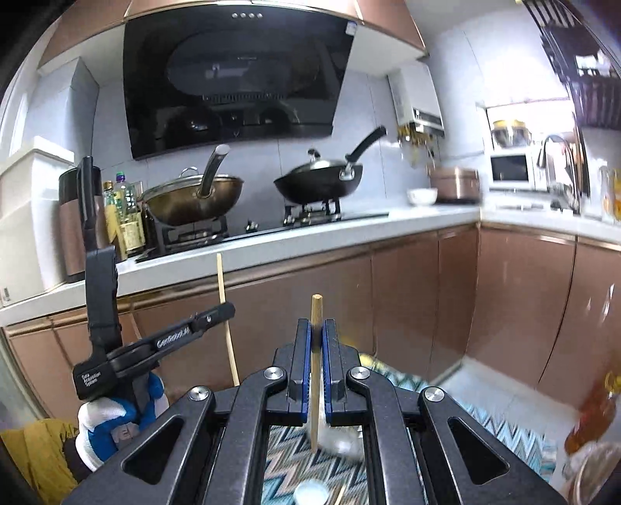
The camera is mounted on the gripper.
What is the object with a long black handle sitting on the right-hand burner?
It is a dark wok with a lid on it.
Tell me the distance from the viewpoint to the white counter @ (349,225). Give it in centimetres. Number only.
54.4
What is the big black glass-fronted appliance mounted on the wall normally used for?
It is a range hood, used to draw away smoke and steam from cooking.
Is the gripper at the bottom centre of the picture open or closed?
Closed
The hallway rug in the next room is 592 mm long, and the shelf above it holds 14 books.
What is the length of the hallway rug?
592 mm
